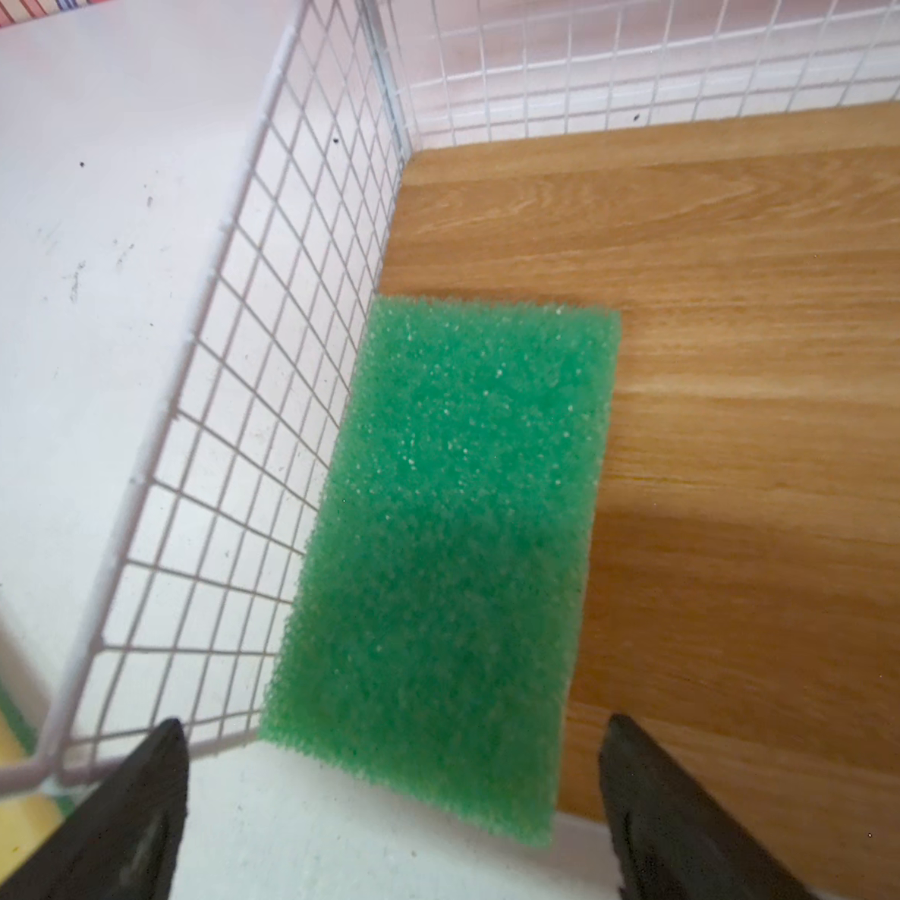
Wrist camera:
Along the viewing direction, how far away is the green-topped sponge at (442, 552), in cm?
12.2
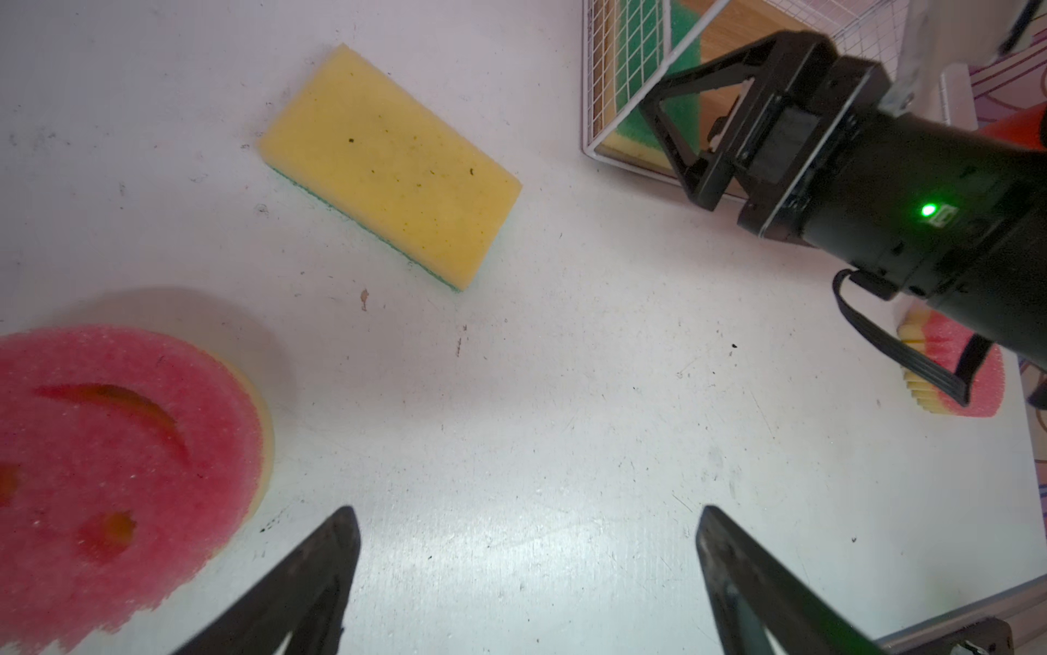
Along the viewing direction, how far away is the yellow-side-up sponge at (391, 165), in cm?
18.9
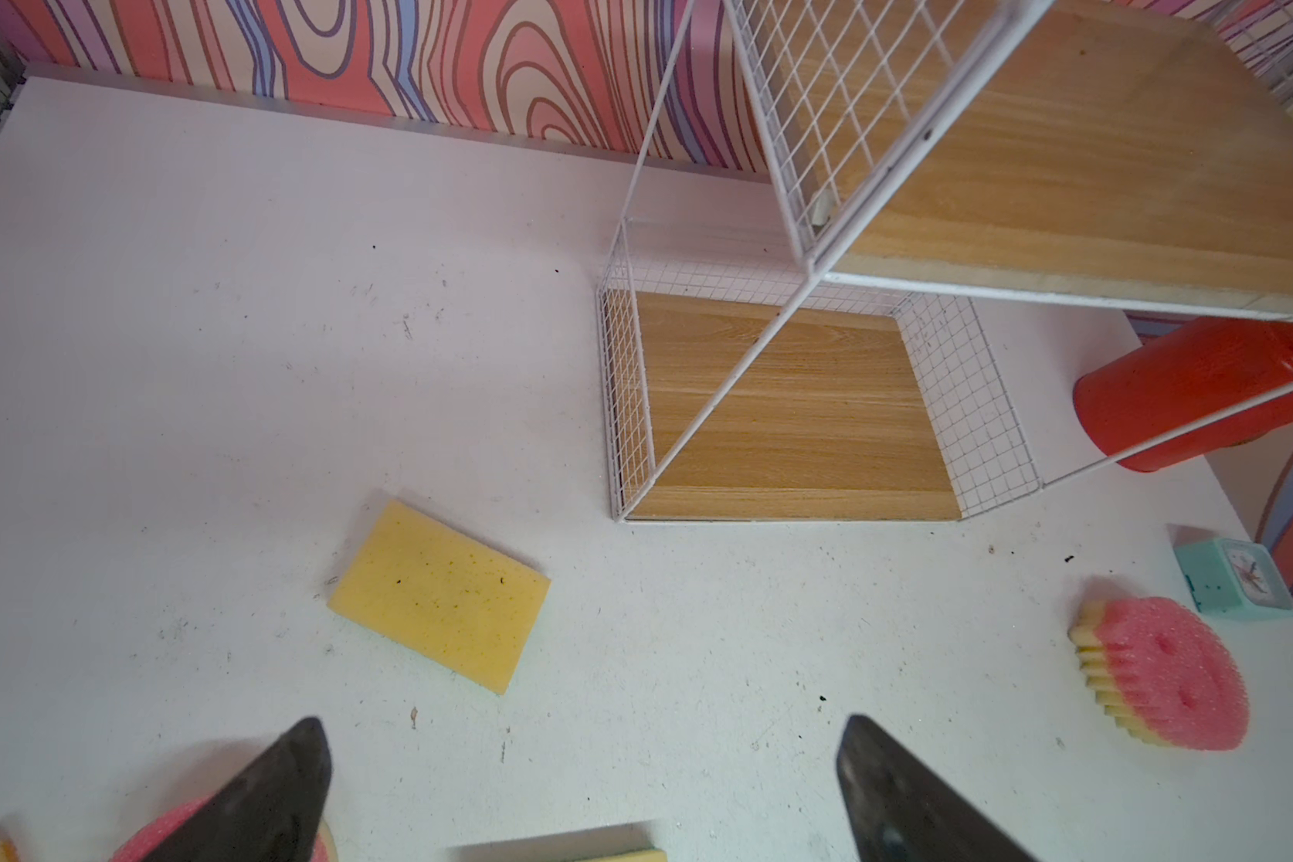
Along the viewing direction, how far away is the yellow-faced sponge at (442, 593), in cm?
31.4
